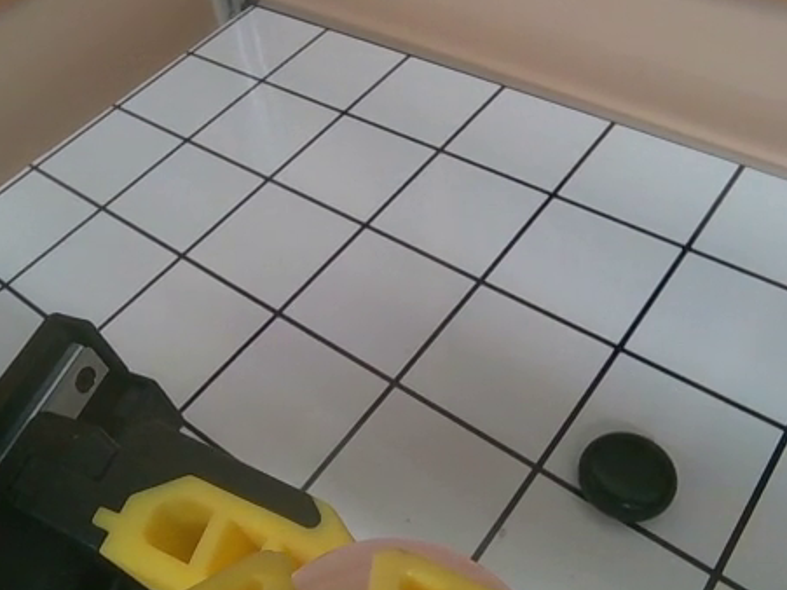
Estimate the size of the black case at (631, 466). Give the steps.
Real size ~ 4.8 cm
Opposite edges: (608, 514), (647, 436)
Apparent size = sqrt((647 - 608)**2 + (514 - 436)**2) = 87 px
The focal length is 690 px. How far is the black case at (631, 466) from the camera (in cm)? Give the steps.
Distance from the camera = focal length * real size / apparent size = 690 * 4.8 / 87 = 38.1 cm
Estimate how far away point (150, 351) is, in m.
0.48
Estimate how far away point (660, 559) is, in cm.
35.1
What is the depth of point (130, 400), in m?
0.16
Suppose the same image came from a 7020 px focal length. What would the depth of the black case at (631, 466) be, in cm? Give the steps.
Distance from the camera = focal length * real size / apparent size = 7020 * 4.8 / 87 = 387.3 cm
